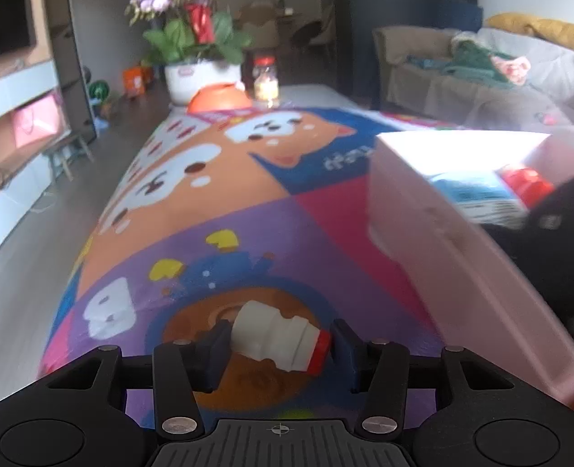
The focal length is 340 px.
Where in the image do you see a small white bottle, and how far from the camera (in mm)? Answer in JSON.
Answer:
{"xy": [273, 336], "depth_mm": 131}

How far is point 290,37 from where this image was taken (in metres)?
3.571

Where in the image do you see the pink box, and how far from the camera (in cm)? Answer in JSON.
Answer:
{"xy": [427, 236], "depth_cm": 17.2}

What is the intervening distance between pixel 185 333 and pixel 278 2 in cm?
441.4

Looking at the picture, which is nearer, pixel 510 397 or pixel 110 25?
pixel 510 397

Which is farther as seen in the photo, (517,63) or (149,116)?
(149,116)

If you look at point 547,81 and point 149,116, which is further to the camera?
point 149,116

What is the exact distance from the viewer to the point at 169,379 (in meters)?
0.075

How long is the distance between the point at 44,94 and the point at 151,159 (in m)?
2.049

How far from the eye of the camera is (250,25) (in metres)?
3.147

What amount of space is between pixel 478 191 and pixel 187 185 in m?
0.235

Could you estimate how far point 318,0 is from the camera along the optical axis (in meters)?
3.613

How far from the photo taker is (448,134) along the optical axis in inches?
8.92

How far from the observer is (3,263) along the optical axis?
43.71 inches

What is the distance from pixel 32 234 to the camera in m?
1.266

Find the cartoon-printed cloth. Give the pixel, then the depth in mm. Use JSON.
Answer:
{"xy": [196, 200], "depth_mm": 269}

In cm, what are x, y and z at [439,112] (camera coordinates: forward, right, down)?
(129.3, 66.0, -52.5)

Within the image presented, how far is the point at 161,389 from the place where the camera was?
0.228 ft

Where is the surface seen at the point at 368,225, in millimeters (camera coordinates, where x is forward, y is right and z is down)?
(249, 61, -6)

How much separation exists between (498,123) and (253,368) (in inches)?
45.23
